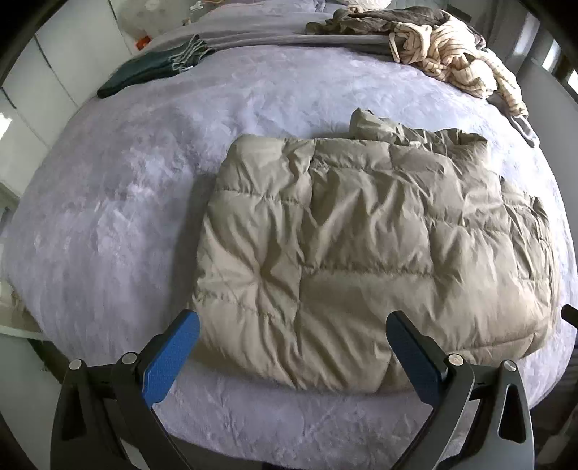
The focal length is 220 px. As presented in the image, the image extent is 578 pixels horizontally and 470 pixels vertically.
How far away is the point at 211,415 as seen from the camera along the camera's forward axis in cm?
17.0

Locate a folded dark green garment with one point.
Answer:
(144,72)

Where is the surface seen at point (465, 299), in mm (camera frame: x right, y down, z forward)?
(159, 49, 151)

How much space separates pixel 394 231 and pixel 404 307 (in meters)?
0.066

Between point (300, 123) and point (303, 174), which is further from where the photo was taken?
point (300, 123)

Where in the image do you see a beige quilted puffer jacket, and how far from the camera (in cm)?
(361, 235), 18.6 cm

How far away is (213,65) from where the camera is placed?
1.414 ft

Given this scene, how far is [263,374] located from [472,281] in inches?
8.22

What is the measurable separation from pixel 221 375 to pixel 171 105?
49.6 cm

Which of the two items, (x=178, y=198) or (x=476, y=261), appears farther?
(x=178, y=198)

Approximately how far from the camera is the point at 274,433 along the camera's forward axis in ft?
0.531

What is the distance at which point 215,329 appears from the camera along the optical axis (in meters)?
0.177

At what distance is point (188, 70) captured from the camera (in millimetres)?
436

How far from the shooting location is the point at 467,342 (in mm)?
145

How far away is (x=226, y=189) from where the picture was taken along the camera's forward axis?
0.733 feet

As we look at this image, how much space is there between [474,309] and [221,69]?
667 millimetres

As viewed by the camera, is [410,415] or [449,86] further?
[449,86]

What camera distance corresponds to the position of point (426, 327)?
15.1 cm

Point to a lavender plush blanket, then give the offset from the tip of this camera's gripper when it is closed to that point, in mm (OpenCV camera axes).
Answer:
(108,202), offset (-310, -109, 153)

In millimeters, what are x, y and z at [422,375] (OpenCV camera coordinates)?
(51, 49, 63)
